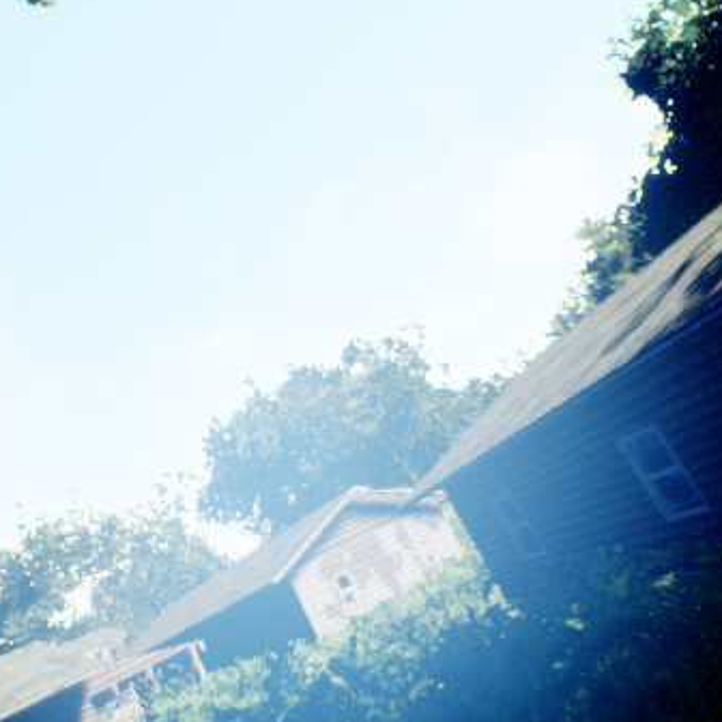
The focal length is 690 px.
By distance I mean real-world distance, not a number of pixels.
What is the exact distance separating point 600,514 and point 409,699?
33.6 ft

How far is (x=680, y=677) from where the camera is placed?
103 inches

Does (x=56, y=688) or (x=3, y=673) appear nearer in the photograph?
(x=56, y=688)

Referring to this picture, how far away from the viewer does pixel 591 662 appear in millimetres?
3127

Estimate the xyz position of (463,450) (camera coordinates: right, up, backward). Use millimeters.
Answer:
(2395, -2309, -17463)

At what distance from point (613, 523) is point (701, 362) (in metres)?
4.19

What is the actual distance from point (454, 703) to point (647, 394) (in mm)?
8966

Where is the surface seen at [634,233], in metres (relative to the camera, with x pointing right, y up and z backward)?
(23.60, 10.78, -67.50)

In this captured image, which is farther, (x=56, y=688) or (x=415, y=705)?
(x=56, y=688)

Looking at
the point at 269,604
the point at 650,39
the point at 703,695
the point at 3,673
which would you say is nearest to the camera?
the point at 703,695

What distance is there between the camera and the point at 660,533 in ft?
41.7

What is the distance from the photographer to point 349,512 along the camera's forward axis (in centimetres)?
3120

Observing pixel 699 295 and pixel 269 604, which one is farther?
pixel 269 604

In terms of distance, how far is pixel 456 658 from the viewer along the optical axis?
4.19m

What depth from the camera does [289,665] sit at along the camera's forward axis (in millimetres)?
7333

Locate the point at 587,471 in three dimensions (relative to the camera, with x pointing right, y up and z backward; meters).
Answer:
(4.19, -2.21, -13.79)

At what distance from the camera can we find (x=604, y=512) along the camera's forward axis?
1378cm

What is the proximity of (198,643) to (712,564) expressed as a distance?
2586cm

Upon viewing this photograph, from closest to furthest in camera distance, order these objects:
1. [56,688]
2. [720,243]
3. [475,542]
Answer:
[720,243] < [475,542] < [56,688]

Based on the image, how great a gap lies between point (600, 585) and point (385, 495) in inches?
1122

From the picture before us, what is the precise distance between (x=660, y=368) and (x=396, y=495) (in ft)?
76.2

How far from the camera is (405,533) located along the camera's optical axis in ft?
107

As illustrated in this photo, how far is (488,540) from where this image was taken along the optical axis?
1808cm
